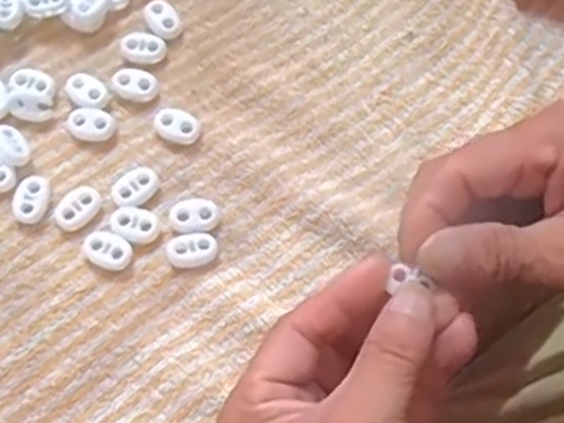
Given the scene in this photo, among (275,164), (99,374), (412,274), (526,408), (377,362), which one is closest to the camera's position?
(377,362)

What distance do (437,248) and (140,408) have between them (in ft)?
0.458

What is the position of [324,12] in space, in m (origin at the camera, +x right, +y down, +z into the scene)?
(0.022, -0.101, 0.387)

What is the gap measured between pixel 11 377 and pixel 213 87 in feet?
0.531

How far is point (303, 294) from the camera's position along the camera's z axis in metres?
0.337

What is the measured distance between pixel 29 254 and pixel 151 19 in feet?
0.425

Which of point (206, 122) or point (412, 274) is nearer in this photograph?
point (412, 274)

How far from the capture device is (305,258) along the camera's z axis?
1.126ft

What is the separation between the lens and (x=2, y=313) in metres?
0.330

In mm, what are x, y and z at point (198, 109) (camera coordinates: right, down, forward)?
(-40, -49, 368)

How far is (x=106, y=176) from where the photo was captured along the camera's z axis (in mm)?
355

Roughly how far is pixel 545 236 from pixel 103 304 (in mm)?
185

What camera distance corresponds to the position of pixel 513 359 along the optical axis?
40.9 centimetres

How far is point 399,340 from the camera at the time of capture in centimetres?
26.6

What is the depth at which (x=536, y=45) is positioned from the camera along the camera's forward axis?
0.384m

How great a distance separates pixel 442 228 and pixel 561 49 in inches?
5.96

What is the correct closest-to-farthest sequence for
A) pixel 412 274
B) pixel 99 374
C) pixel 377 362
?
pixel 377 362
pixel 412 274
pixel 99 374

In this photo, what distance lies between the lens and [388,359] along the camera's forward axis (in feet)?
0.856

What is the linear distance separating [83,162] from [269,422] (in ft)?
0.526

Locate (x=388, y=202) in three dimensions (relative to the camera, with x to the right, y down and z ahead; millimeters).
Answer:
(49, -4, 354)

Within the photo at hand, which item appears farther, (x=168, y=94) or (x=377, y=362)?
(x=168, y=94)

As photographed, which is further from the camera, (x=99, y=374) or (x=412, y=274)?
(x=99, y=374)

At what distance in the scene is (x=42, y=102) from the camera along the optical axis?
0.360 meters
